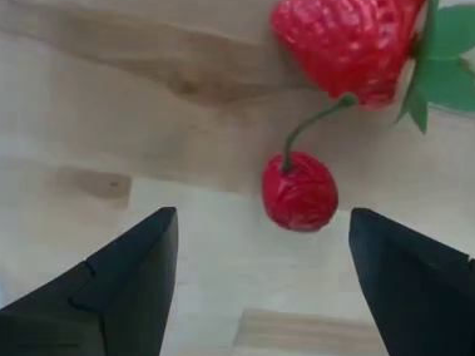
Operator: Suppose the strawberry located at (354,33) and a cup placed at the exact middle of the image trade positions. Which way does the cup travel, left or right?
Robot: right
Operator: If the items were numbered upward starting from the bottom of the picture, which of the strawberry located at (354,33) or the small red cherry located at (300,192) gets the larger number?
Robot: the strawberry
